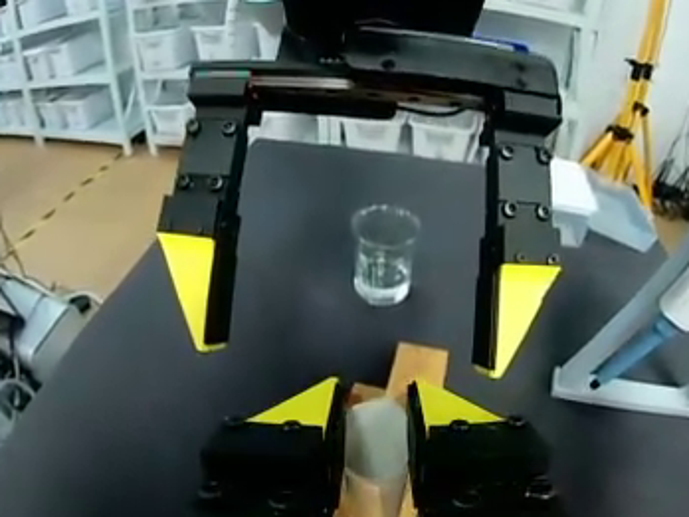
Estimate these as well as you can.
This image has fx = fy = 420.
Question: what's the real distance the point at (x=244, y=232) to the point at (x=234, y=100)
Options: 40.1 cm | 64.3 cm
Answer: 40.1 cm

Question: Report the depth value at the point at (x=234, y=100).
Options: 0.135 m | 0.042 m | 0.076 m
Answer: 0.135 m

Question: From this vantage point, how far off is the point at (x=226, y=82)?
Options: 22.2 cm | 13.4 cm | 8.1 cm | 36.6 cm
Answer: 13.4 cm

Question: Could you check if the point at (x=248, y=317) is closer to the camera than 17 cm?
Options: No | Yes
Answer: No

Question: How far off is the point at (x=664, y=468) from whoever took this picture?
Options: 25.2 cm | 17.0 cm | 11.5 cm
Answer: 25.2 cm

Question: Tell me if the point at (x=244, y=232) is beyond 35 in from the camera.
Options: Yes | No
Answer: No

